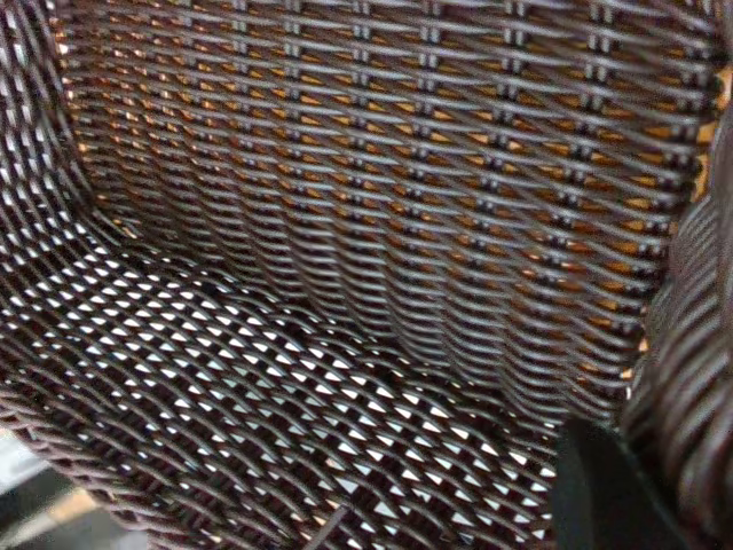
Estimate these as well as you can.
Estimate depth: the spot at pixel (512, 464). Report lengths in cm. Number only.
23.5
Estimate depth: the spot at pixel (58, 34). Report lengths in cm. Number only.
32.2
What distance is there between the spot at pixel (512, 464) and the spot at pixel (58, 34), in cm? Number only.
27.2
